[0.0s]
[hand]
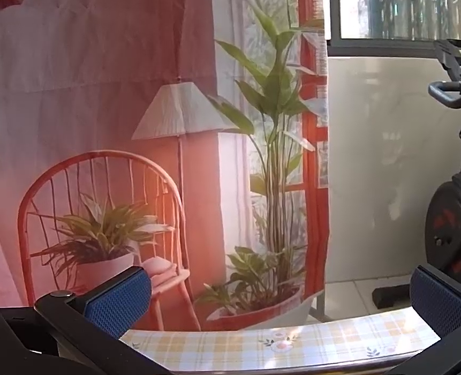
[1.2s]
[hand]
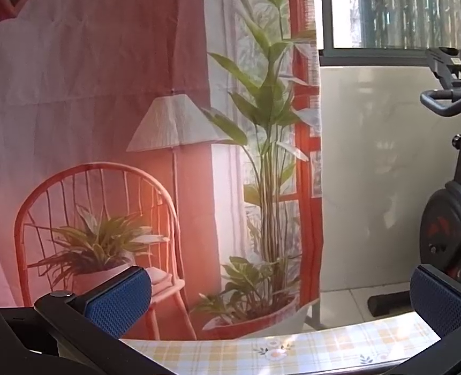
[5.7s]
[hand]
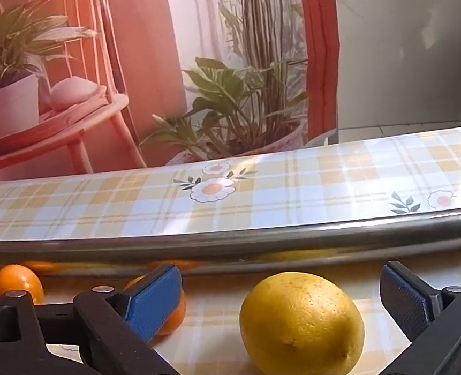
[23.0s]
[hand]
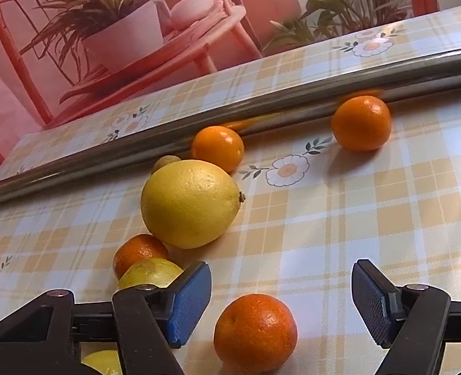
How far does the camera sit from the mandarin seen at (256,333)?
16.6 cm.
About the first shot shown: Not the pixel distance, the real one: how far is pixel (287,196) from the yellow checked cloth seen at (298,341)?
54.3 cm.
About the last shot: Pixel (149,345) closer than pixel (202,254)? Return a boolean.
True
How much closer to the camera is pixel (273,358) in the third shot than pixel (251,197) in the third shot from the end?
95.1 cm.
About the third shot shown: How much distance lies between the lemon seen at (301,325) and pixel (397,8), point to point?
123.9 cm.
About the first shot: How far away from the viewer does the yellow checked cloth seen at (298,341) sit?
67.6 cm.
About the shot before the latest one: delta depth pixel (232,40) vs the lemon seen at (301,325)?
59.1 cm.
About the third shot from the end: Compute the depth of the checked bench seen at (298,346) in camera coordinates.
68.7 cm.
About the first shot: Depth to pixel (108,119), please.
83.7 cm.
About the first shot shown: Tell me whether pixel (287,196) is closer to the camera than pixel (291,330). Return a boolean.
False
